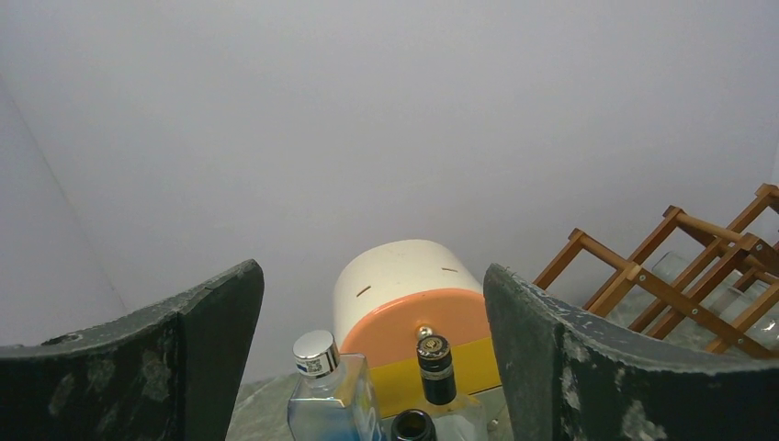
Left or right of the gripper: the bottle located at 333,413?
left
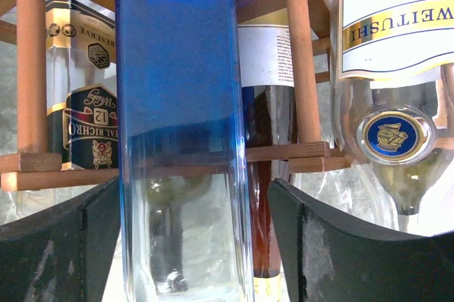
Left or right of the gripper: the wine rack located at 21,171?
left
